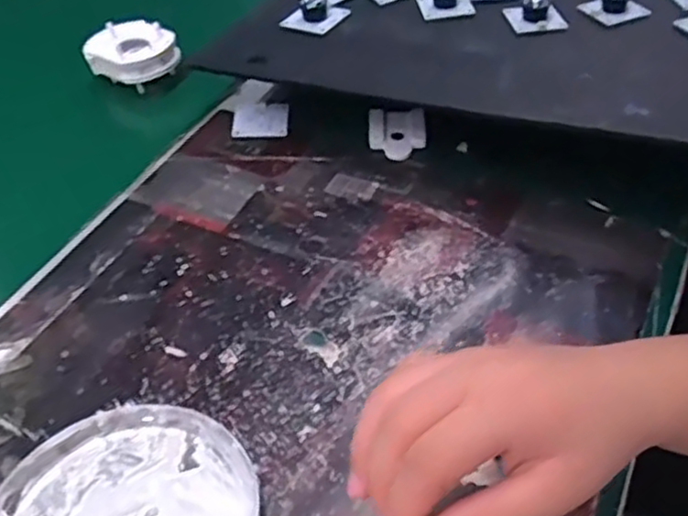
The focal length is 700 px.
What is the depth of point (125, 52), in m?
0.566
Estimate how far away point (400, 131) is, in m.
0.543
